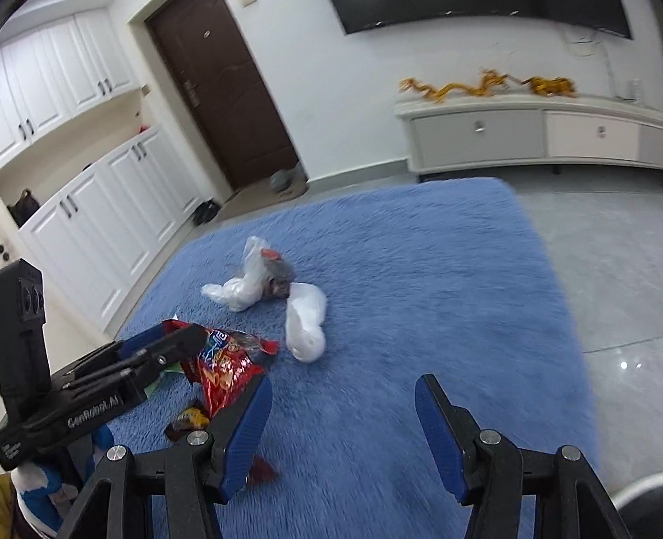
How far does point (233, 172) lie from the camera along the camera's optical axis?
7.840 ft

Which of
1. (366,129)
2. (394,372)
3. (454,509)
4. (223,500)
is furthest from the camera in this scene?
(366,129)

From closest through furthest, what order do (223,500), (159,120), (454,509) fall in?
1. (223,500)
2. (454,509)
3. (159,120)

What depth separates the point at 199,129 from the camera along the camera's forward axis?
211.4 cm

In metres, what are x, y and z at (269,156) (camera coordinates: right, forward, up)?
(-0.501, 2.225, 0.919)

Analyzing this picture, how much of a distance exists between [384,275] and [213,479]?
8.93 inches

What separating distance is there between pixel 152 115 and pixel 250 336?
2521 mm

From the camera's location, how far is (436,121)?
1.030 meters

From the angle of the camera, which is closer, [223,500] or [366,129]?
[223,500]

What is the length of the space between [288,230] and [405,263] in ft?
0.632

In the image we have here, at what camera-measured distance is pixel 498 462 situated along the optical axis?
0.057 metres

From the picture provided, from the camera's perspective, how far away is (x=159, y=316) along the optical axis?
0.377m

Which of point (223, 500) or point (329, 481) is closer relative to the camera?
point (223, 500)

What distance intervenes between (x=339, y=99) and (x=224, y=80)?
3.830ft

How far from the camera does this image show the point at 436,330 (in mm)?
202

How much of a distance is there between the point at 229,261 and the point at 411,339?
29.5 cm

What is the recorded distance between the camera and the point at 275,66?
123.8cm

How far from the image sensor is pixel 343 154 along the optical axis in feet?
5.021

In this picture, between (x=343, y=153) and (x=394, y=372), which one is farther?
(x=343, y=153)

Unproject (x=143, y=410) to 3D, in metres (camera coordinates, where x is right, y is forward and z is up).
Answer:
(-0.209, 0.246, -0.145)

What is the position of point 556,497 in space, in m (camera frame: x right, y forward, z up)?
(0.059, 0.041, -0.057)

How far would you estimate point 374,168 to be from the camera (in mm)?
1533

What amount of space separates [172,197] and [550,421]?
95.91 inches
